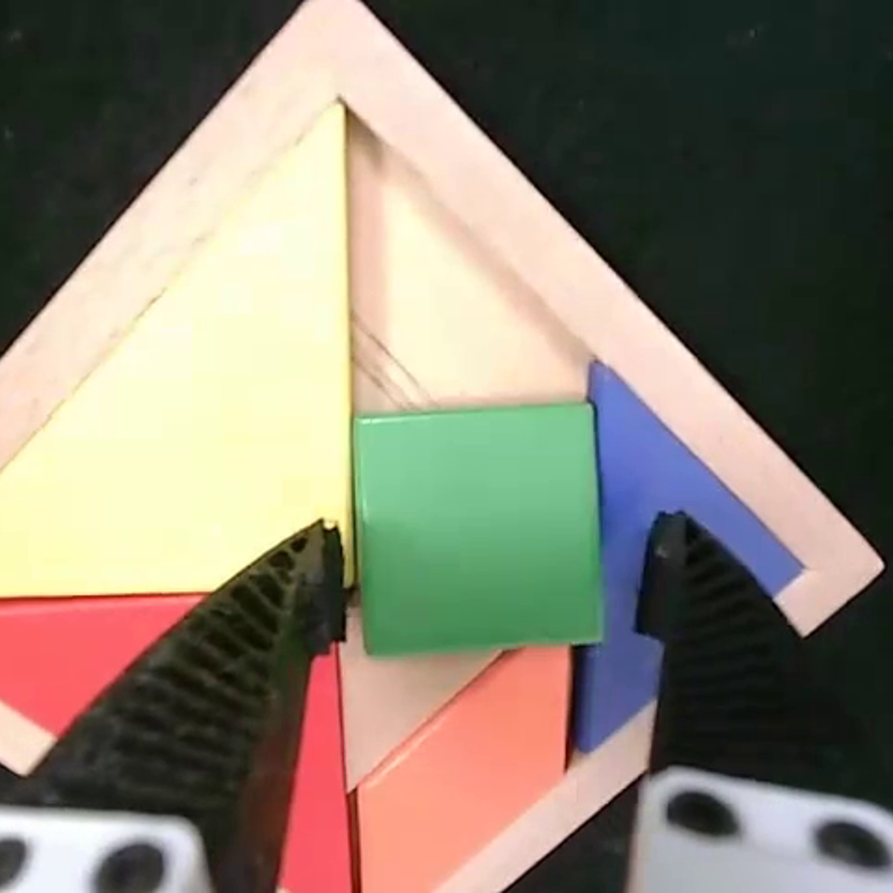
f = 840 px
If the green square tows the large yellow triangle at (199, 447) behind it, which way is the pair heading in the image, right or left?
right
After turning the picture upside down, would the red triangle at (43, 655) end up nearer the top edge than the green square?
yes
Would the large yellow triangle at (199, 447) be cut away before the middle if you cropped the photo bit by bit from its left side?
yes
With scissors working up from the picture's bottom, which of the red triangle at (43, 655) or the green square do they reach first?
the red triangle
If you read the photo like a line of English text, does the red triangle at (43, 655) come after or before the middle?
before
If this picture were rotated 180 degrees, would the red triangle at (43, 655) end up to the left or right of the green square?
right
